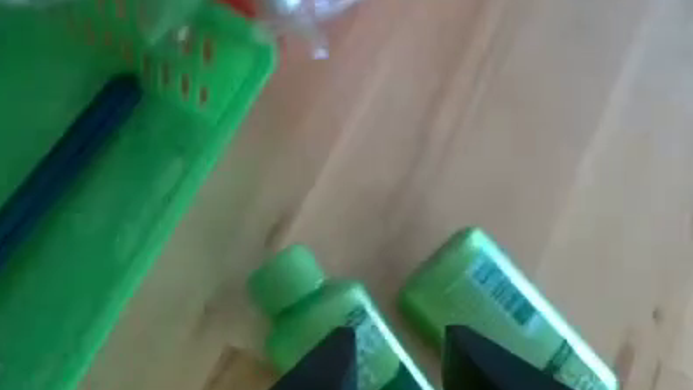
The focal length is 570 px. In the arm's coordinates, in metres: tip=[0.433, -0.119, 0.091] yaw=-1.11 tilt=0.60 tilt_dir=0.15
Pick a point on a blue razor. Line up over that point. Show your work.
Blue razor: at (13, 231)
Where the gripper would land: (331, 355)
Gap right in the picture ≈ -0.102 m
Gap up in the picture ≈ 0.037 m
Picture right, in the arm's axes = (cos(yaw), sin(yaw)) = (cos(-1.11), sin(-1.11)) = (0.445, -0.896)
Picture up, in the arm's axes = (-sin(yaw), cos(yaw)) = (0.896, 0.445)
Move = gap right * picture right + gap up * picture up = -0.102 * (0.445, -0.896) + 0.037 * (0.896, 0.445) = (-0.012, 0.108) m
New position = tip + move = (0.433, -0.119) + (-0.012, 0.108) = (0.421, -0.011) m
Distance to move = sqrt((-0.012)^2 + 0.108^2) = 0.109 m
Lined up to begin with (within 0.02 m)? 0.109 >= 0.02, so no
